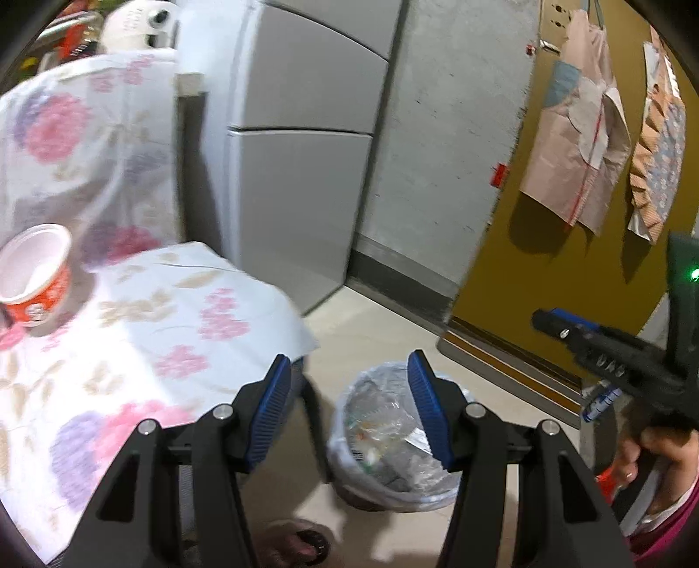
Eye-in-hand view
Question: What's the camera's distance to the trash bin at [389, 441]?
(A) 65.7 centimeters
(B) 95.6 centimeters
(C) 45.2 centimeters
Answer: C

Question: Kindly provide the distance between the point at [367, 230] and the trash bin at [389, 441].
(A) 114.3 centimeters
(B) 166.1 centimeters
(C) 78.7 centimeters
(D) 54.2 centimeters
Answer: C

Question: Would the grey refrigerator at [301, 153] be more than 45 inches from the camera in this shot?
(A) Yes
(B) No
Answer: B

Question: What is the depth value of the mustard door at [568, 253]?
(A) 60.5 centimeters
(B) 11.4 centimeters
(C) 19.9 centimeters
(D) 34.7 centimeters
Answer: A

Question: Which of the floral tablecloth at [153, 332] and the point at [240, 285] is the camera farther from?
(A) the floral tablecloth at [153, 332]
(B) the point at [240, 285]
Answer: B

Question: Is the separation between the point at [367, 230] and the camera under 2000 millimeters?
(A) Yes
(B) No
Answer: A

